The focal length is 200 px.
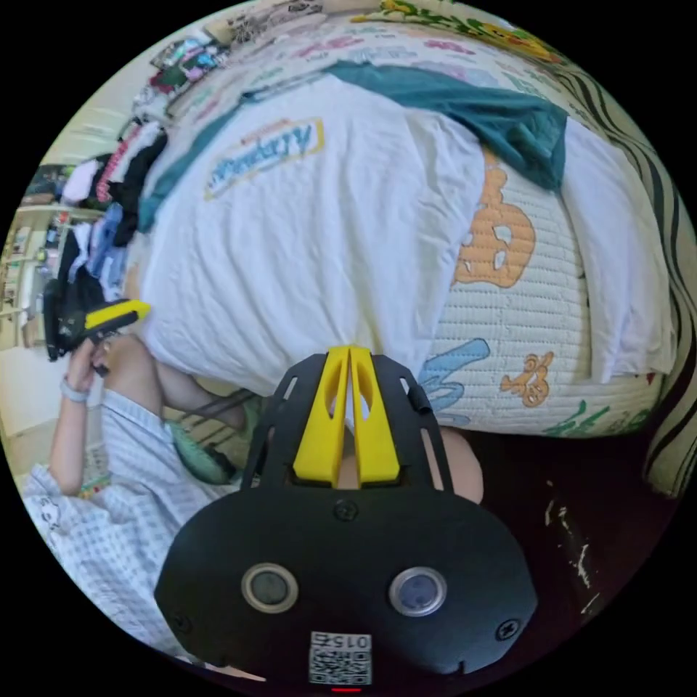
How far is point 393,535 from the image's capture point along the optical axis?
3.8 centimetres

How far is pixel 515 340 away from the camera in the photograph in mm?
152

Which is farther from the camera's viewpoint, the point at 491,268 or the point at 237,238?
the point at 237,238

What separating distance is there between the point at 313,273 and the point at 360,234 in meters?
0.059

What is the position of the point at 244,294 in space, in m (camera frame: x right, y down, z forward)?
(-0.127, -0.071, 0.216)

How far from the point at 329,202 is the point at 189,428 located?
505 millimetres

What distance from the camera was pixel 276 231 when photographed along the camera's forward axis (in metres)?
0.193

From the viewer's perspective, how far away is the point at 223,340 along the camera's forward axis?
0.803 feet

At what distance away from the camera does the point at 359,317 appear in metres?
0.186

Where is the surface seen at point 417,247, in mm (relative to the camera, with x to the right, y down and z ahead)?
(58, -96, 163)

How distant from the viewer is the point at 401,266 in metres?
0.168

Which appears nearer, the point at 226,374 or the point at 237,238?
the point at 237,238

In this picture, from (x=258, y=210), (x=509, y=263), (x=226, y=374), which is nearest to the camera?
(x=509, y=263)

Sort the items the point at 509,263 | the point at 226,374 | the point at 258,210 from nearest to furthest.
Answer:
the point at 509,263 → the point at 258,210 → the point at 226,374

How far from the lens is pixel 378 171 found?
6.20 inches

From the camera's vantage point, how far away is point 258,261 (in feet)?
0.669

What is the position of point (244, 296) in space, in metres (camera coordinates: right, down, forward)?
(-0.127, -0.069, 0.217)

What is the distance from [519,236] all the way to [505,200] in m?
0.040

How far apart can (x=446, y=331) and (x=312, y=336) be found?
0.414 feet

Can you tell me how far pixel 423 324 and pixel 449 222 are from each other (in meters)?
0.099

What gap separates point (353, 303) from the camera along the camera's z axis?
0.607 feet

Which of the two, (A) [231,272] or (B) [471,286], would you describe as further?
(A) [231,272]

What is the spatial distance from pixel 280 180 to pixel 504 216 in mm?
247
